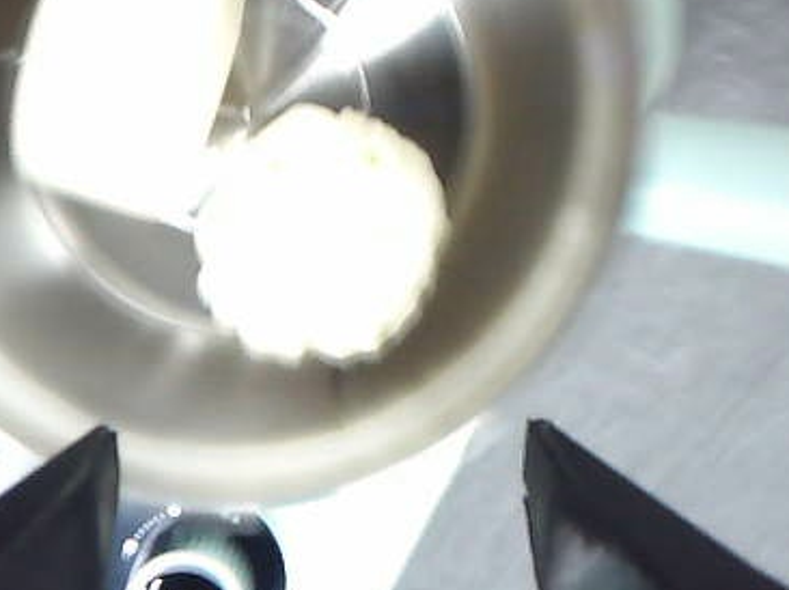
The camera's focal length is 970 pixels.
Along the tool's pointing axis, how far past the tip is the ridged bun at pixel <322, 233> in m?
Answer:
0.077 m
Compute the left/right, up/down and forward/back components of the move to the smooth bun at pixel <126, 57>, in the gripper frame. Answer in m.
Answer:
left: 0.038 m, up: 0.035 m, forward: 0.081 m
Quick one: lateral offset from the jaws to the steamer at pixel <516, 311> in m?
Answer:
right: 0.036 m
